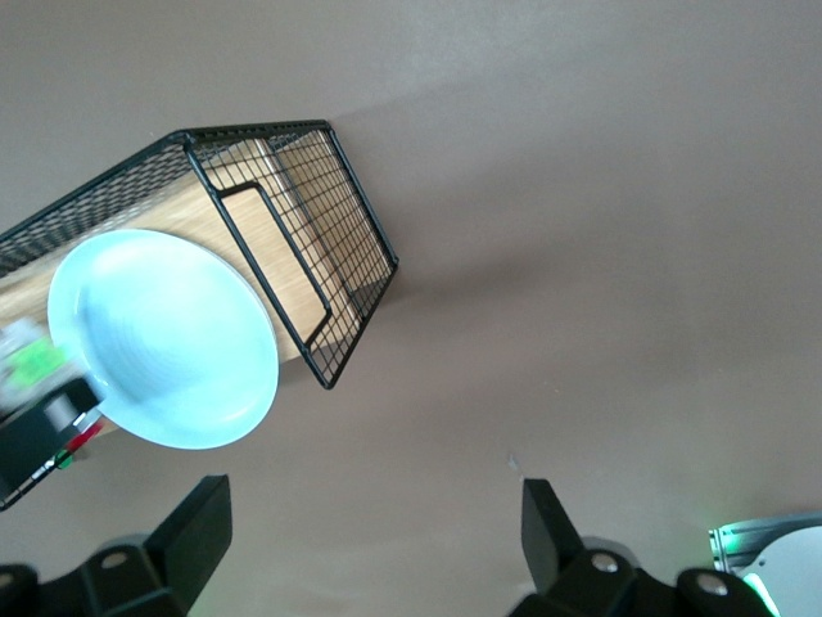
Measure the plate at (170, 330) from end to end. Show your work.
Actual span ≈ 18.3 cm
Endpoints: (99, 235), (237, 439)
Apparent span = √((237 − 99)² + (439 − 235)²) = 246 px
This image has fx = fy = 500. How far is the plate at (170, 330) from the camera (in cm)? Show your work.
Distance = focal length × actual span ÷ apparent span = 500 × 18.3 ÷ 246 = 37.2 cm
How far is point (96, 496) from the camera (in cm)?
71.3
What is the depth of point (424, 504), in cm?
63.7
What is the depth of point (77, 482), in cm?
70.6
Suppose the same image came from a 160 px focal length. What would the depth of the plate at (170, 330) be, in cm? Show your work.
Distance = focal length × actual span ÷ apparent span = 160 × 18.3 ÷ 246 = 11.9 cm
